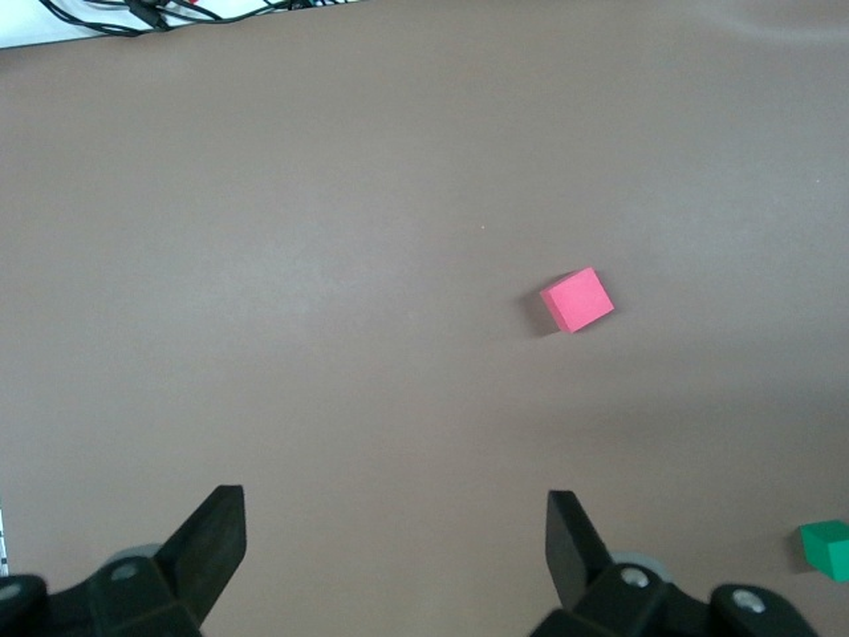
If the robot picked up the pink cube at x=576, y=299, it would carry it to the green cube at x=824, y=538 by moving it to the right in the frame.
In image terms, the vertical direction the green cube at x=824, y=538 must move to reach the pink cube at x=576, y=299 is up.
